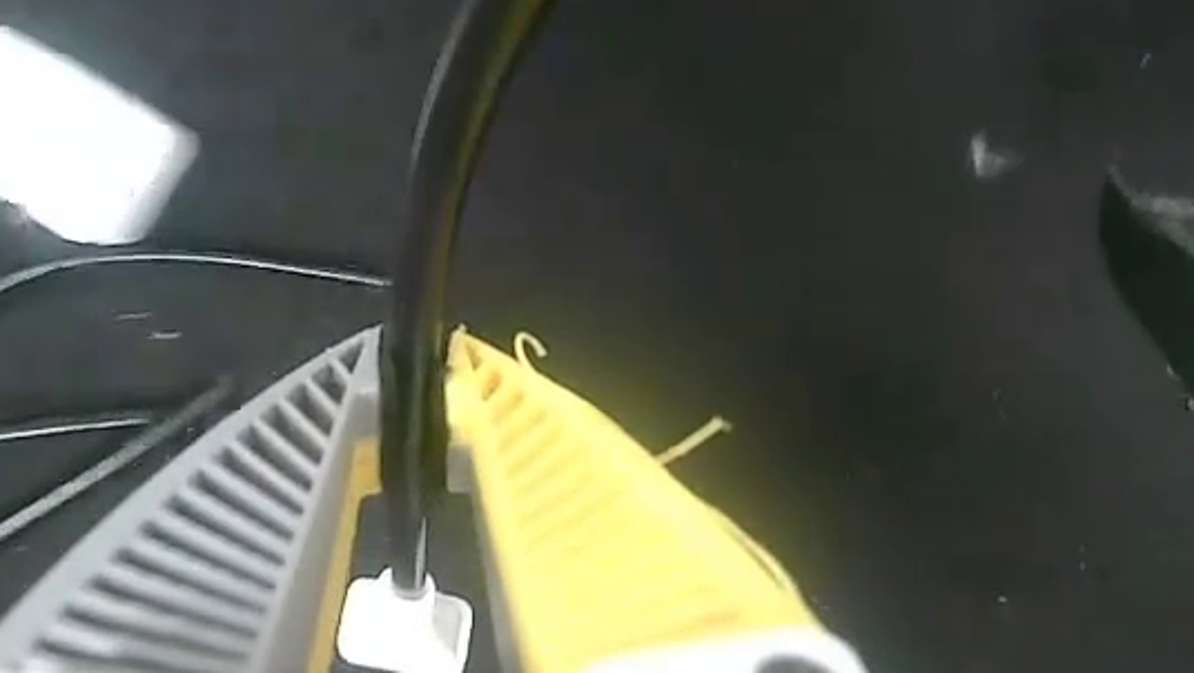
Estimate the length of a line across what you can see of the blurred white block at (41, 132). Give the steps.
Real size ~ 3.5 cm
Edges: (3, 196), (82, 64)
Size in the image = sqrt((82 - 3)**2 + (196 - 64)**2) = 154 px
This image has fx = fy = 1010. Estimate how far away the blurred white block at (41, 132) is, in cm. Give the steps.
Distance = focal length * real size / size in the image = 1010 * 3.5 / 154 = 23.0 cm
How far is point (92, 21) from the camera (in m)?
0.24
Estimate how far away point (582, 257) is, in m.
0.24
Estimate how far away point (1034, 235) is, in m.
0.24
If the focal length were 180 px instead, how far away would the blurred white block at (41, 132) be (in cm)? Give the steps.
Distance = focal length * real size / size in the image = 180 * 3.5 / 154 = 4.1 cm
